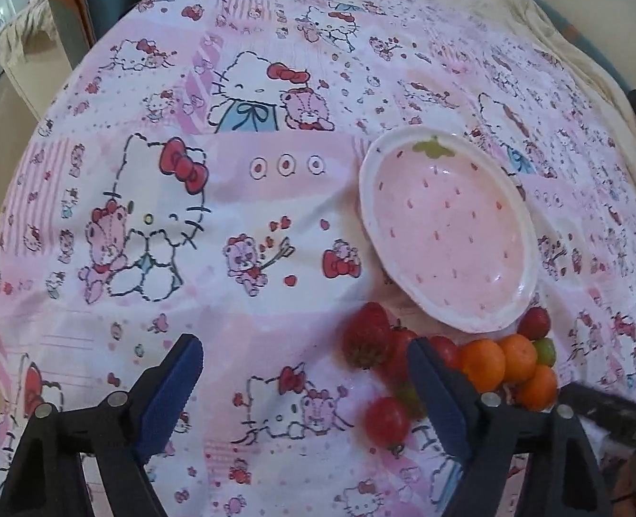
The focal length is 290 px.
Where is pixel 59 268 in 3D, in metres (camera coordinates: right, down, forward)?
(-0.186, 0.007, 0.149)

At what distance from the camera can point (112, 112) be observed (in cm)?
17.7

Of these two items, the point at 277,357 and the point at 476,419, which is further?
the point at 277,357

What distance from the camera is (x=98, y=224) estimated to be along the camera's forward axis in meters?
0.169

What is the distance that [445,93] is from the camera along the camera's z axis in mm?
306

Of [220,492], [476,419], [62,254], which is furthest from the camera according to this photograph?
[62,254]

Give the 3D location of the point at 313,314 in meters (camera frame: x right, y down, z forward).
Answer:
(-0.002, 0.034, 0.177)

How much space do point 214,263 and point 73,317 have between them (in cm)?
10.5

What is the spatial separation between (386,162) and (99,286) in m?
0.245

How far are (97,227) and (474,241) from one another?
0.320 metres

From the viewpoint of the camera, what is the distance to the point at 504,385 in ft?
0.621

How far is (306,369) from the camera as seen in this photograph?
0.174 meters

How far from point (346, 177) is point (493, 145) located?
18.9cm

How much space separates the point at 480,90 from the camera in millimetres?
325

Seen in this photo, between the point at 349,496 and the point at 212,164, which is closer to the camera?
the point at 349,496

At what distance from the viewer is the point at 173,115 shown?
196mm

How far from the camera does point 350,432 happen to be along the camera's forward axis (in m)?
0.164
